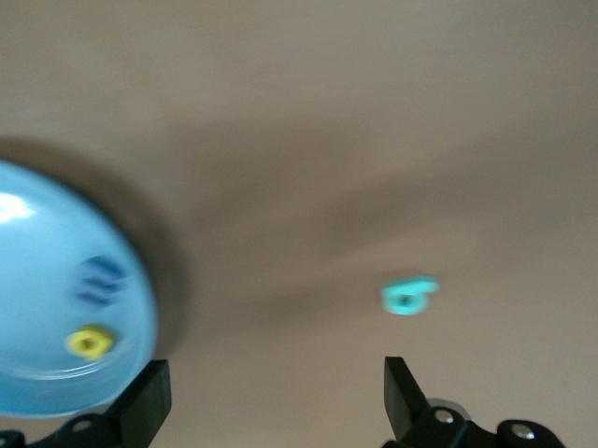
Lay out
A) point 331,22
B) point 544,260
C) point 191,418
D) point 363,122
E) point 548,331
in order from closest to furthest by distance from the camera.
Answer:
point 331,22
point 363,122
point 544,260
point 548,331
point 191,418

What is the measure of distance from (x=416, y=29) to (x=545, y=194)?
12.9cm

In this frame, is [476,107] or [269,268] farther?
[269,268]

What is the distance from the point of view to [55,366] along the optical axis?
27.5 cm

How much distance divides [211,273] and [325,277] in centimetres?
7.8

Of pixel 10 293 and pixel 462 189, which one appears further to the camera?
pixel 10 293

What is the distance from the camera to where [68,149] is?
215 millimetres

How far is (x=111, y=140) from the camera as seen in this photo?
0.697 feet

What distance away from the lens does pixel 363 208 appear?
0.751 ft

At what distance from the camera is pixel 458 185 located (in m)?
0.222

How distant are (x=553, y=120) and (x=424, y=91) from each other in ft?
0.256

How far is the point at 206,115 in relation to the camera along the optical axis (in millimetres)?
207

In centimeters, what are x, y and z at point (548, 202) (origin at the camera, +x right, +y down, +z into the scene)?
(15.5, -1.6, 22.6)

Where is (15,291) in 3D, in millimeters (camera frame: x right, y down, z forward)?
(-200, 44, 250)

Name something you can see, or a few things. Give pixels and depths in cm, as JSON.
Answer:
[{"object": "blue plate", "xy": [28, 281], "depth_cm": 24.6}]

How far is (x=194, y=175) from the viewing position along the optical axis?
0.724 feet

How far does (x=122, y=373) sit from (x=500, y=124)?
0.992ft

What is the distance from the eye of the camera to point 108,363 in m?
0.269
